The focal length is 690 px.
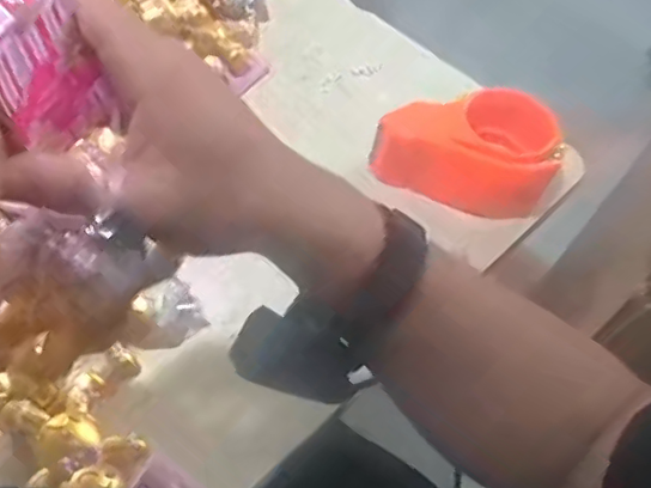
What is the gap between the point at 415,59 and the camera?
0.700 meters

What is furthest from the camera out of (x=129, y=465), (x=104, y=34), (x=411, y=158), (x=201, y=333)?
(x=411, y=158)

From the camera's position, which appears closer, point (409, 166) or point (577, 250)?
point (409, 166)

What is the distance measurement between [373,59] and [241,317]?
0.314 meters

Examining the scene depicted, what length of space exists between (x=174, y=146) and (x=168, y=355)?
0.275 meters

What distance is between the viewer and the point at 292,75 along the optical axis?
2.268 ft

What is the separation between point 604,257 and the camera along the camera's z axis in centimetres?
74.9

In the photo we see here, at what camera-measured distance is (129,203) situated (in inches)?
9.91

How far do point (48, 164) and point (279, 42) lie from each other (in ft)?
1.703

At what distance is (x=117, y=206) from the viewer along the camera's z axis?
0.250 m

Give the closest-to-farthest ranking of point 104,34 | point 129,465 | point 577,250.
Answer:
point 104,34
point 129,465
point 577,250

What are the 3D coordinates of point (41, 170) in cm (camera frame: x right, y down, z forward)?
(-10.1, -2.6, 23.5)

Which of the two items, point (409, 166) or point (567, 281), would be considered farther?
point (567, 281)

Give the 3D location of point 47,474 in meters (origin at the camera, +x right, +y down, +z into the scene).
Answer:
(-0.176, 0.145, 0.414)

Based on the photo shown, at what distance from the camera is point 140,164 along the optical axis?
25.3cm

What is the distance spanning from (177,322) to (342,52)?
13.78 inches

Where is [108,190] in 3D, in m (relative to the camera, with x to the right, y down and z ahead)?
(-0.081, -0.020, 0.248)

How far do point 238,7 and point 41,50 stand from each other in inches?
20.07

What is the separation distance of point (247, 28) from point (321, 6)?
97 mm

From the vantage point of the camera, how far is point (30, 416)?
0.438 meters

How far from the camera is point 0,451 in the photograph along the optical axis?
17.46 inches

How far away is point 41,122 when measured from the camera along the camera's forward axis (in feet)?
0.787
